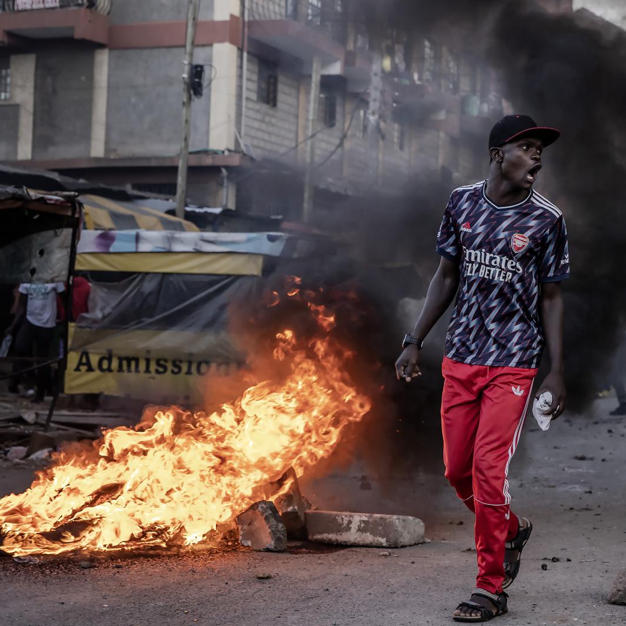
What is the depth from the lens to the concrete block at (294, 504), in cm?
521.9
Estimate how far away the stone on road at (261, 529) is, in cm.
498.0
